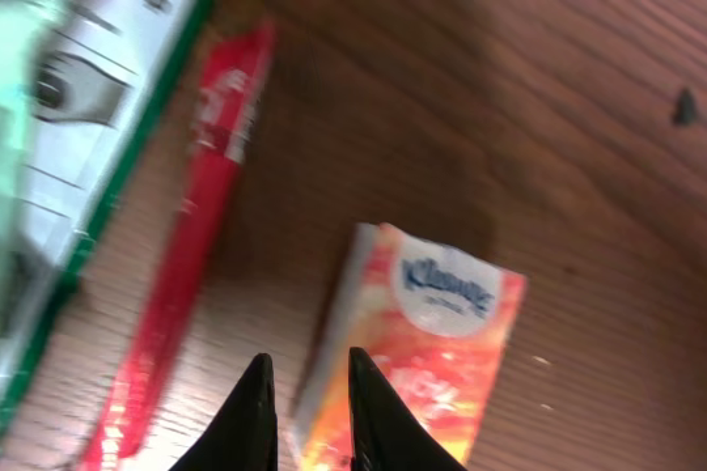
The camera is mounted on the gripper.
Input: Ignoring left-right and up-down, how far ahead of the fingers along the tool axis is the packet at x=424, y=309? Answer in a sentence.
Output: For the fingertips to be even with the packet at x=424, y=309, the arm must advance 2.8 centimetres.
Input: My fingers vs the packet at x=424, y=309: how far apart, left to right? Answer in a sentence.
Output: The arm's lateral step to align the jaws with the packet at x=424, y=309 is 3.4 centimetres right.
